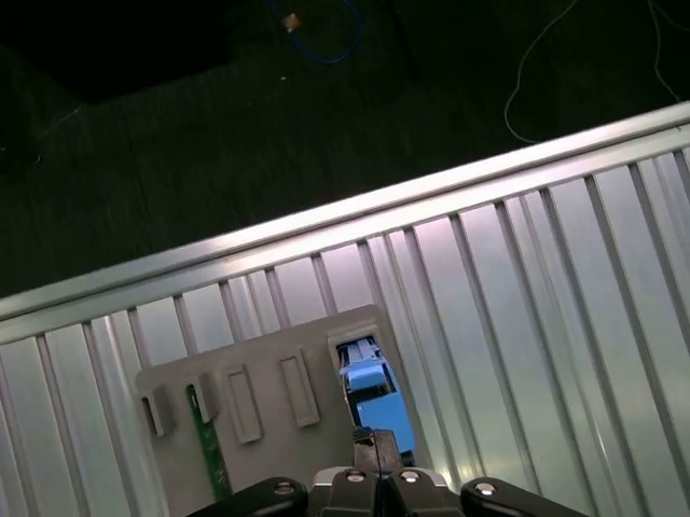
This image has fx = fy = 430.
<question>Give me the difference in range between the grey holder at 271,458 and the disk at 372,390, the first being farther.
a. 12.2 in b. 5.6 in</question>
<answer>b</answer>
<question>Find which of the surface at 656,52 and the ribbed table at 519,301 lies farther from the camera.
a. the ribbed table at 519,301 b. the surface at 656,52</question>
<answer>b</answer>
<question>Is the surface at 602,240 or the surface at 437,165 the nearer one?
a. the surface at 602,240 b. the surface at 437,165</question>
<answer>a</answer>
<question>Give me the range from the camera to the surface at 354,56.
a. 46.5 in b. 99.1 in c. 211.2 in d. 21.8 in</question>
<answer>a</answer>
